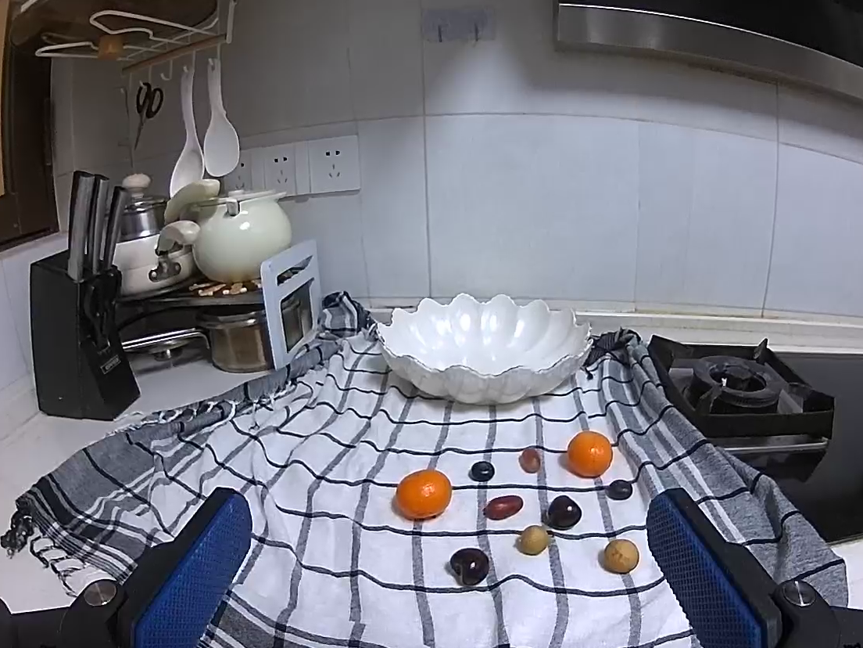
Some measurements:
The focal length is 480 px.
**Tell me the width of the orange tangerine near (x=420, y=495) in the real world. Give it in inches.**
I'd estimate 1.8 inches.

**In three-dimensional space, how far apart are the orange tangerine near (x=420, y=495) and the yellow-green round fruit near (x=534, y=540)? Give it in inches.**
My estimate is 3.9 inches.

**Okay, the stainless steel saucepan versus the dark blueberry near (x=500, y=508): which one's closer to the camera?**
Pretty sure it's the dark blueberry.

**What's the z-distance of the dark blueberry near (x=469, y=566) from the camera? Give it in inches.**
Estimated at 12.5 inches.

